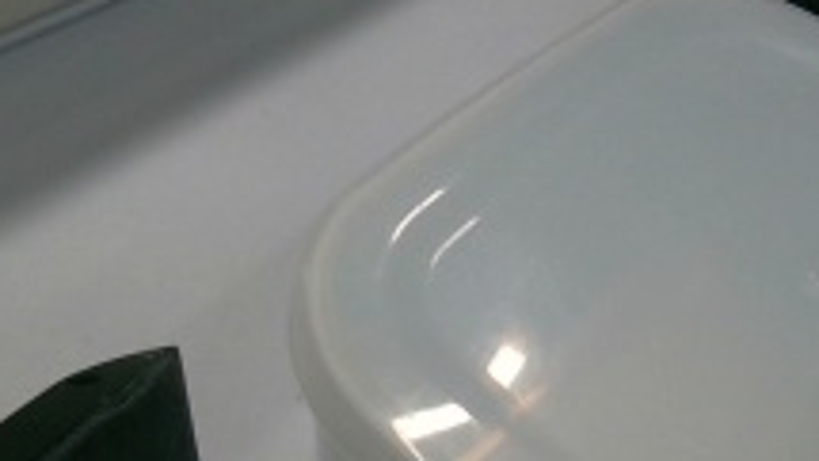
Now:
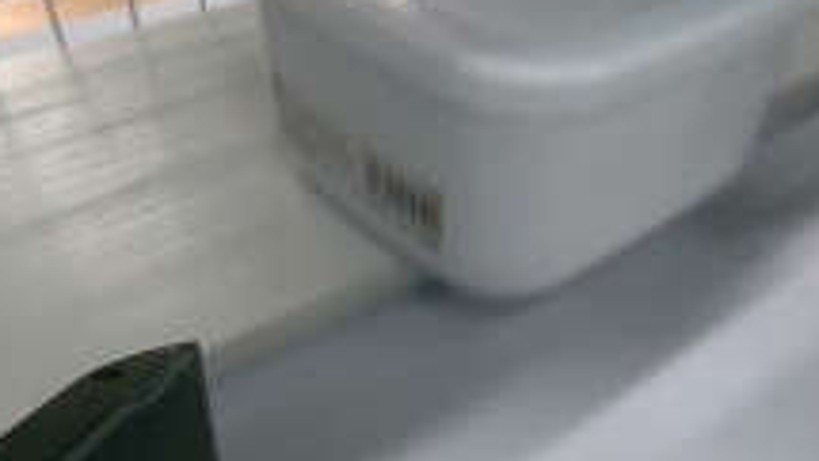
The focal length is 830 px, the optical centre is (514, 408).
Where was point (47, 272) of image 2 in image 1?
out of view
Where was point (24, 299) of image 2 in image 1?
out of view
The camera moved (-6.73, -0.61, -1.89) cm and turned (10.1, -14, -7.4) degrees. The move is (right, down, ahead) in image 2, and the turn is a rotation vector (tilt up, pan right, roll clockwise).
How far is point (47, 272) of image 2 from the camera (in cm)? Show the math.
In image 1: out of view, so can't triangulate
Estimated depth ≈ 20.1 cm
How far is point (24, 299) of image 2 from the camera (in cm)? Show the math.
In image 1: out of view, so can't triangulate
Estimated depth ≈ 19.5 cm
